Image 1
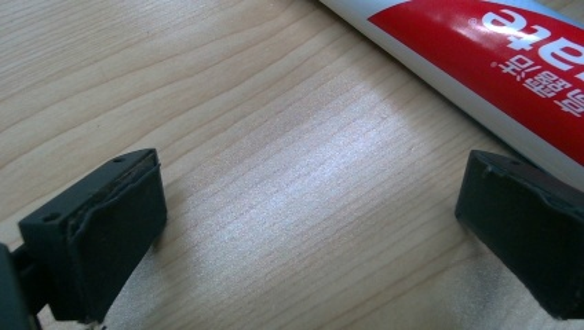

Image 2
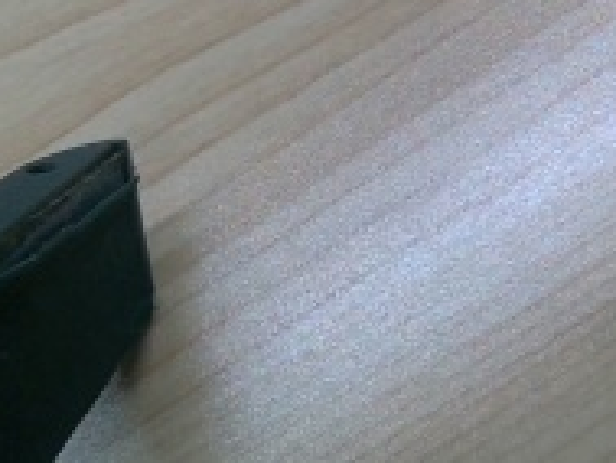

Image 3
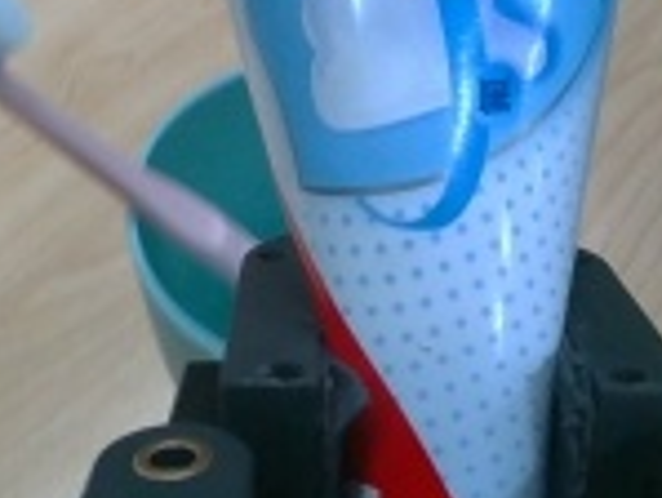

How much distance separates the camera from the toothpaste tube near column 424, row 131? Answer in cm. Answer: approx. 8.0 cm
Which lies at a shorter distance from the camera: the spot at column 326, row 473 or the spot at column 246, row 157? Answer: the spot at column 326, row 473
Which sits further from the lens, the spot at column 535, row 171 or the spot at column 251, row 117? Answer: the spot at column 251, row 117
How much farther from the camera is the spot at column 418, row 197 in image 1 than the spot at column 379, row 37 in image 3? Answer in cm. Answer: 2.2 cm
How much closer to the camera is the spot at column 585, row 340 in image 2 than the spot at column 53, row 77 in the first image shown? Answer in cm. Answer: 2.4 cm
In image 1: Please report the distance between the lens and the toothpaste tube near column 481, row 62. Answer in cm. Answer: approx. 9.2 cm
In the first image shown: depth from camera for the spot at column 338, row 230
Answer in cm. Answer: approx. 9.5 cm
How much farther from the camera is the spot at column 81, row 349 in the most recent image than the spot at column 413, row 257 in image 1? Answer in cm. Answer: 19.6 cm
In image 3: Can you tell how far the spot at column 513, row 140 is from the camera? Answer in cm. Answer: approx. 8.1 cm
